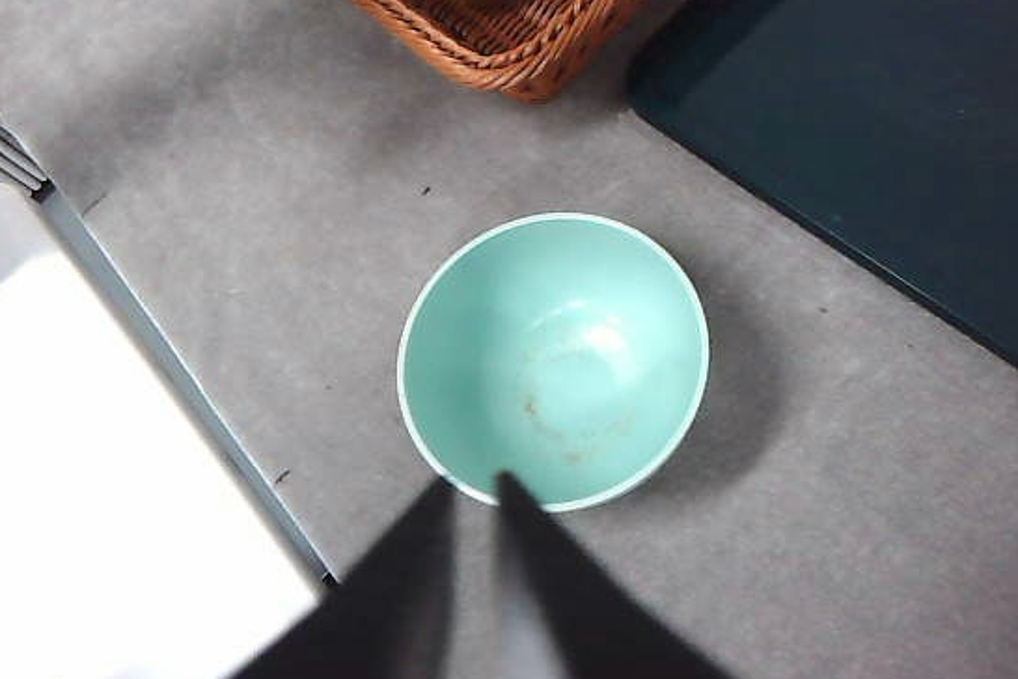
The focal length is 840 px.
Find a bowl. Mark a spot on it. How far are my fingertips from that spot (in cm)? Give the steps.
Where the fingertips would meet: pixel (478, 501), depth ~ 12.3 cm
Bowl: pixel (554, 347), depth ~ 37.1 cm
Ahead = object depth - fingertip depth = 37.1 - 12.3 = 24.8 cm
Right of the fingertips ~ 3.6 cm
Down from the fingertips ~ -0.8 cm
Total distance = sqrt(ahead**2 + right**2 + down**2) = sqrt(24.8**2 + 3.6**2 + (-0.8)**2) = 25.1 cm
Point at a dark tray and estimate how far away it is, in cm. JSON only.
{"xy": [860, 69], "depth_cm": 38.2}
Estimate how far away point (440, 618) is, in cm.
10.0
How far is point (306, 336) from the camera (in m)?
0.418
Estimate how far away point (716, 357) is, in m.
0.355
